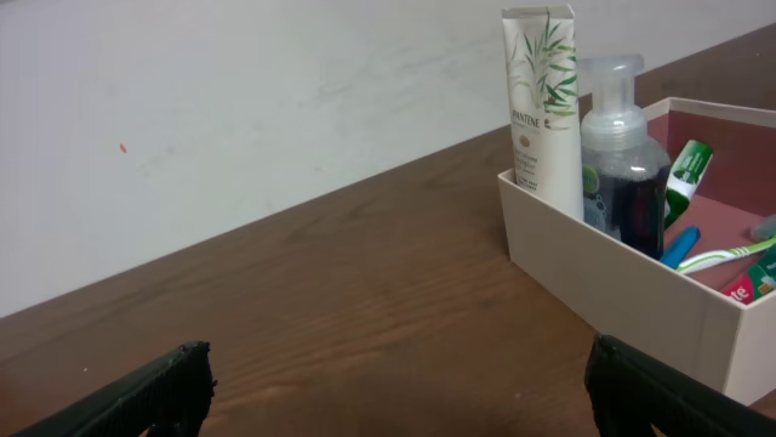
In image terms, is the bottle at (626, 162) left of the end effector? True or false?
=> false
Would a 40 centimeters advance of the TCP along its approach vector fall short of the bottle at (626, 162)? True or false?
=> false
